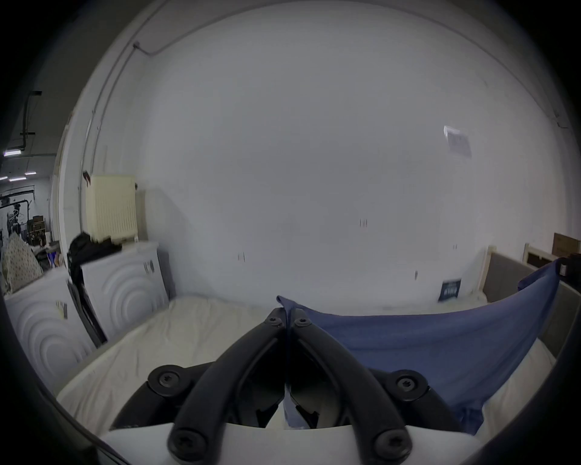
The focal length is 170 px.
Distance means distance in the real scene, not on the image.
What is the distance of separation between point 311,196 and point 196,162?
72.8cm

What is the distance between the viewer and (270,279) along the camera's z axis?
92.7 centimetres

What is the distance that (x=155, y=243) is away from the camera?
0.918m

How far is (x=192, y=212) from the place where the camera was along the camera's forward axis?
96.0 cm

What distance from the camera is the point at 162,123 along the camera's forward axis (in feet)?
2.978

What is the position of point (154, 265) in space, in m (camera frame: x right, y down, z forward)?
(-0.895, 0.214, 0.891)

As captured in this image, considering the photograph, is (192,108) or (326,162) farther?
(192,108)

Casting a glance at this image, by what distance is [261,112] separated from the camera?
782 millimetres

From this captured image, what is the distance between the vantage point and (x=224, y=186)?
0.890 m

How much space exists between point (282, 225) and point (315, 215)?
17.4 cm

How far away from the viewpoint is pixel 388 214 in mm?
761

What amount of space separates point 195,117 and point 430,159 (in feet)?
4.685

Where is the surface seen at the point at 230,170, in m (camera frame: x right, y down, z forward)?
(-0.328, -0.345, 0.867)

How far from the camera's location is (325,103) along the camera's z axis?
0.718 meters

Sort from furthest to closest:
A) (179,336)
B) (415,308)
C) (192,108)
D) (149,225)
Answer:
(149,225)
(192,108)
(415,308)
(179,336)

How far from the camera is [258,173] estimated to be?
843 mm

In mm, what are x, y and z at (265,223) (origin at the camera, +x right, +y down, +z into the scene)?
(-129, -49, 881)

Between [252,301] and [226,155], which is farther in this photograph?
[252,301]

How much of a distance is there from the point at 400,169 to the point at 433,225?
0.349 m

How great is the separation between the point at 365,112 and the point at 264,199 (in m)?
0.707

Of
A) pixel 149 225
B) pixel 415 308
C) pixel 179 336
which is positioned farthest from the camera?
pixel 149 225

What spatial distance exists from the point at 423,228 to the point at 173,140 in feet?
5.408

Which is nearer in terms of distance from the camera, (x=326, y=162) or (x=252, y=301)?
(x=326, y=162)
